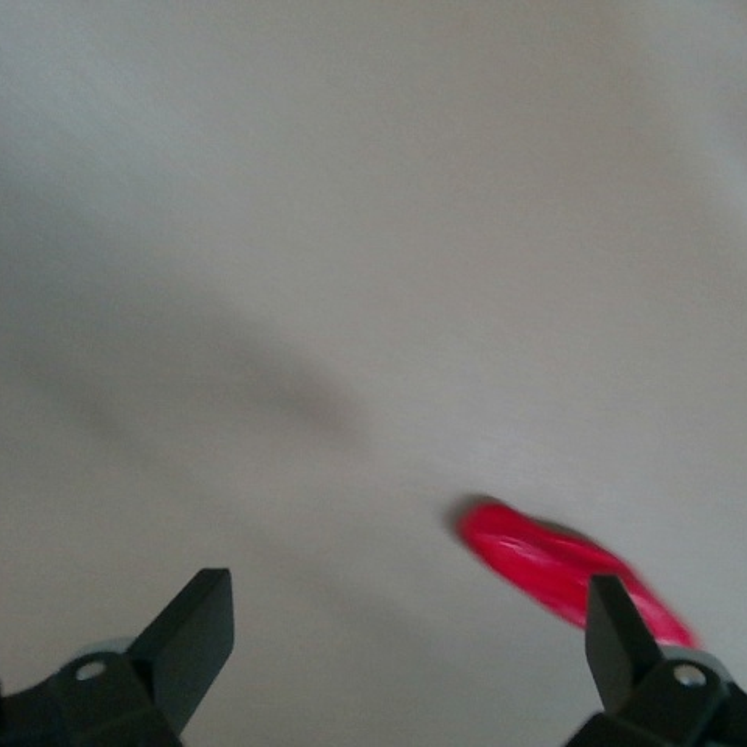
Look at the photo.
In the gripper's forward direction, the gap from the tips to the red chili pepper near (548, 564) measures 10 cm.
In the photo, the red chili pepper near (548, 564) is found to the right of the gripper.
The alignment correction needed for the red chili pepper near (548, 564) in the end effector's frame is 5 cm to the right and 3 cm down.
